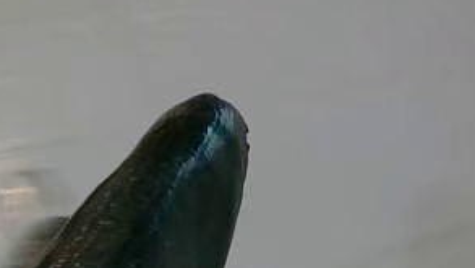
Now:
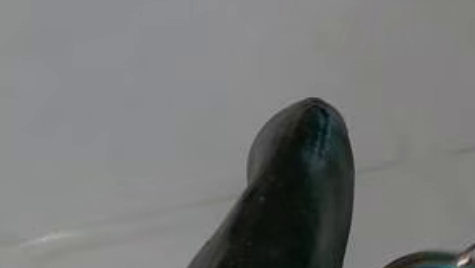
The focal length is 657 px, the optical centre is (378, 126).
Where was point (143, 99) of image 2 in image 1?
[334, 175]
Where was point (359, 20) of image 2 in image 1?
[464, 104]
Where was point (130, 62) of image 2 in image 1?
[321, 155]
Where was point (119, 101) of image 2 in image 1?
[320, 179]
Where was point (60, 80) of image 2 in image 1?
[284, 172]
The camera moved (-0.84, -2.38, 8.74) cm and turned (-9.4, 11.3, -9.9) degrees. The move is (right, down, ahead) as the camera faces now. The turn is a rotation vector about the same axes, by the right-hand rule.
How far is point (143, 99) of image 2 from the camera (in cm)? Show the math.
Same point in image 1: (334, 175)
Lens distortion: small
With the camera's turn undone = (334, 175) rotated by (9.4, -11.3, 9.9) degrees = (202, 47)
Disparity in x = 202 - 143 = 59 px
Pixels from centre = 202 - 378 = -176 px
Depth = (focal length * move right - pixels from centre * move ahead) / disparity = (657 * (-0.84) - (-176) * 8.74) / 59 = (-551.88 - (-1538.24)) / 59 = 986.36 / 59 = 16.7 cm
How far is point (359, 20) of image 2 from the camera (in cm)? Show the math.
Same point in image 1: (464, 104)
Lens distortion: small
With the camera's turn undone = (464, 104) rotated by (9.4, -11.3, 9.9) degrees = (347, -1)
Disparity in y = -1 - 20 = -21 px
Pixels from centre = -1 - 126 = -127 px
Depth = (focal length * move down - pixels from centre * move ahead) / disparity = (657 * (-2.38) - (-127) * 8.74) / (-21) = (-1563.66 - (-1109.98)) / (-21) = -453.68 / (-21) = 21.6 cm
